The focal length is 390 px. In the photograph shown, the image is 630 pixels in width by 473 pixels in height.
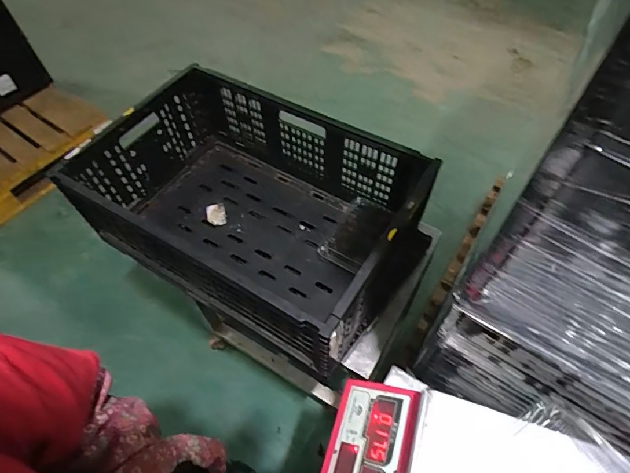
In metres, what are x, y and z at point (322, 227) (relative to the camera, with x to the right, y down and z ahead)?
(0.018, -0.020, 0.877)

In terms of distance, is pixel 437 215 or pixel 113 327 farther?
pixel 437 215

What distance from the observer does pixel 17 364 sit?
0.263 meters

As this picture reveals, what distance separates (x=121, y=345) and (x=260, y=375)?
54.4 cm

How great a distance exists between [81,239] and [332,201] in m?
1.253

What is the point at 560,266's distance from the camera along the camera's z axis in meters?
0.299

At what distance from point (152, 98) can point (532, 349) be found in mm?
837

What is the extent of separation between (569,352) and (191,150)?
92.5 centimetres

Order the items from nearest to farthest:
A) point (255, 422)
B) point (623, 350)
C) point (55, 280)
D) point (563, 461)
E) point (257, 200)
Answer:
point (623, 350)
point (563, 461)
point (257, 200)
point (255, 422)
point (55, 280)

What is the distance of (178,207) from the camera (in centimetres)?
92.9

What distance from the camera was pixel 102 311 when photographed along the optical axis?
4.836ft

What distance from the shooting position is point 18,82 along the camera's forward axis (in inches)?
83.86

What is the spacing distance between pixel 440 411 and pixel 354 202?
0.532 metres

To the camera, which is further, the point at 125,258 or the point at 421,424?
the point at 125,258

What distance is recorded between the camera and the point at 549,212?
271 millimetres

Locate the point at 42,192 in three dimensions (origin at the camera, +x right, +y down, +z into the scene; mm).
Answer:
(-1321, -215, 1895)

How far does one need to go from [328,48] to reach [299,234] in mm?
1781

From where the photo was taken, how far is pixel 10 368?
0.254m

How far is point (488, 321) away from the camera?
1.327 feet

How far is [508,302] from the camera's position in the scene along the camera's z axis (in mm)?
369

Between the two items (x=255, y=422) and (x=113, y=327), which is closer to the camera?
(x=255, y=422)

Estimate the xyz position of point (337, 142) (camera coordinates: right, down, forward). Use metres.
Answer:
(0.047, -0.190, 0.795)

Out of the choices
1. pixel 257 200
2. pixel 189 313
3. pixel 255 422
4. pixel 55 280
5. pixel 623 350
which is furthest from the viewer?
pixel 55 280
